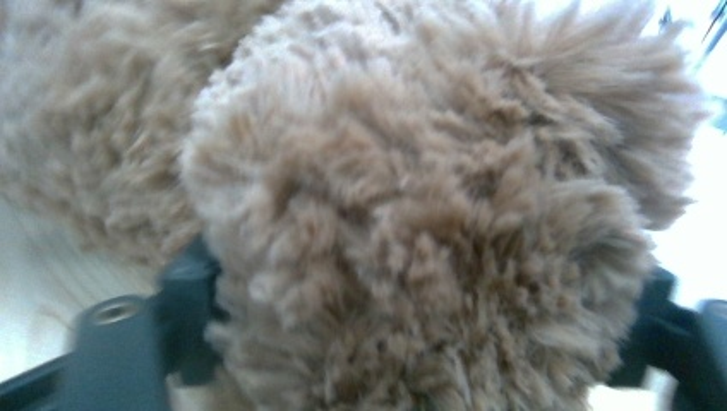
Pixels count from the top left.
From this vantage point, how far off is point (294,173)? Report lengths in centimeters.
7.4
i need the depth for point (594,238)
Report lengths in centimeters.
6.8
So how far away from us is point (443,384) in this picture? Report lengths in centimeters.
6.6
